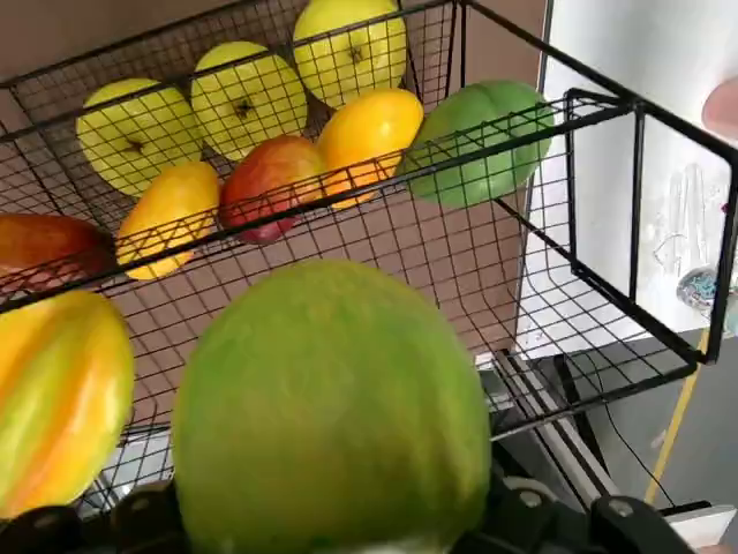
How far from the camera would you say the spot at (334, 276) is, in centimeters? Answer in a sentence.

Measured from the camera, the spot at (334, 276) is 11.0 centimeters away.

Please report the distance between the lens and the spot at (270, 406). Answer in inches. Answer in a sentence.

From the lens, the spot at (270, 406) is about 3.6 inches away.

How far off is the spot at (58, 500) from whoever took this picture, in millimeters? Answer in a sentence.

The distance from the camera to the spot at (58, 500) is 201 millimeters.

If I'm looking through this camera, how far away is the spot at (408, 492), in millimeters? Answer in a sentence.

Along the camera's viewing axis, the spot at (408, 492) is 88 millimeters out.

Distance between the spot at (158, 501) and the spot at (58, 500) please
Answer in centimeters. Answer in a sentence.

Going straight from the spot at (158, 501) to the spot at (58, 500) covers 13.7 centimeters.

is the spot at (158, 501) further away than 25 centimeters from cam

No.

